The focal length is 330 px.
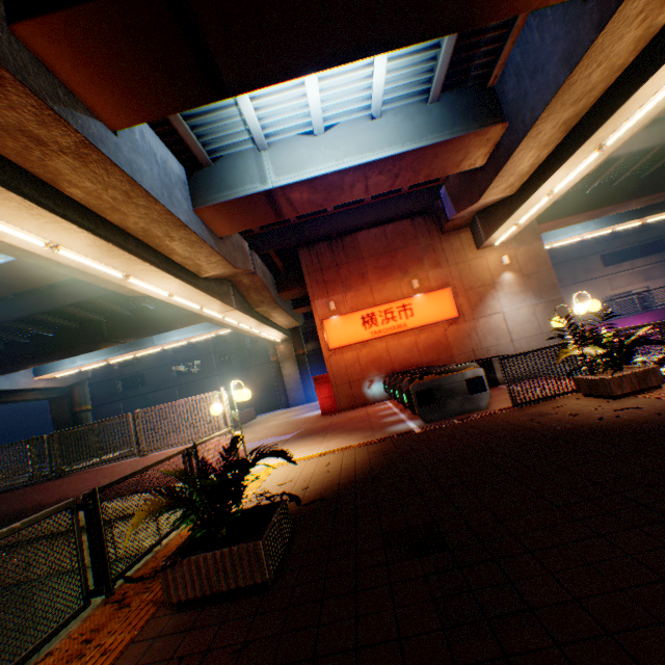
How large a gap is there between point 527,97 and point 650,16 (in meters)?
2.57

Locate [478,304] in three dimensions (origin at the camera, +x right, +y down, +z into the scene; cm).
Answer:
(735, -139, 1675)

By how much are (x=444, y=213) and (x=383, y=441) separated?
12883 mm

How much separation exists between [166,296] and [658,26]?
14727mm

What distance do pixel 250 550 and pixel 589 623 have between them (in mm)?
2611

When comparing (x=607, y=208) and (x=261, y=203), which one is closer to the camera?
(x=261, y=203)

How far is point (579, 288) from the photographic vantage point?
4084cm

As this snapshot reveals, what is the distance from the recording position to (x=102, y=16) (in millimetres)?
4859

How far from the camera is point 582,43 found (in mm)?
6727

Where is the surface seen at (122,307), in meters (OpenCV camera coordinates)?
(-13.27, -1.61, 20.97)

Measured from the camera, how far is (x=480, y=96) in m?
9.89

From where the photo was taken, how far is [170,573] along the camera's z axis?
3.16 m

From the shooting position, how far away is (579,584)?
2.26 metres

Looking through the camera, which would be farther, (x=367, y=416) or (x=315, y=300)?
(x=315, y=300)

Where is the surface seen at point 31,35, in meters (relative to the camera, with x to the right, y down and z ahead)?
(-4.41, -4.35, 4.88)

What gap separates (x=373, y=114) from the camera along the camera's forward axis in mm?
9789

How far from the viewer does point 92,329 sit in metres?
21.7

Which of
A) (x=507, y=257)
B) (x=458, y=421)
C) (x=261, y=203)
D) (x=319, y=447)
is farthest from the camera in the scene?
(x=507, y=257)

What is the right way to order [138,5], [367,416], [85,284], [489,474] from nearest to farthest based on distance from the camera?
[489,474], [138,5], [367,416], [85,284]

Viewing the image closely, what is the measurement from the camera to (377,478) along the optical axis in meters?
5.41

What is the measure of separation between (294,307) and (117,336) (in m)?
12.2

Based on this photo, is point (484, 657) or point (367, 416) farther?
point (367, 416)

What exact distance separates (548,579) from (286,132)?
37.4 feet
